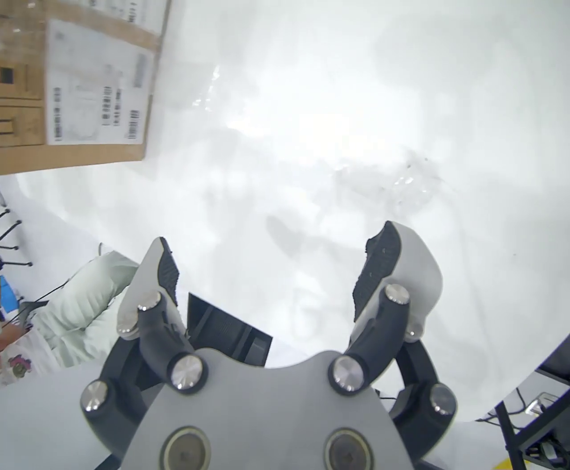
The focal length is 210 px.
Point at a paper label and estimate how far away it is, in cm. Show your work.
Position in the image: (98, 77)
Edge pixels: (95, 143), (101, 33)
Apparent span = √((101 − 95)² + (143 − 33)²) = 110 px
Actual span ≈ 9.5 cm
Depth = focal length × actual span ÷ apparent span = 210 × 9.5 ÷ 110 = 18.1 cm
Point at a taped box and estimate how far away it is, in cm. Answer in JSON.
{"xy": [78, 64], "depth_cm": 15.3}
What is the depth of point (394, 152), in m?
0.16
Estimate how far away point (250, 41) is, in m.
0.17
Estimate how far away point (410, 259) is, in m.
0.08
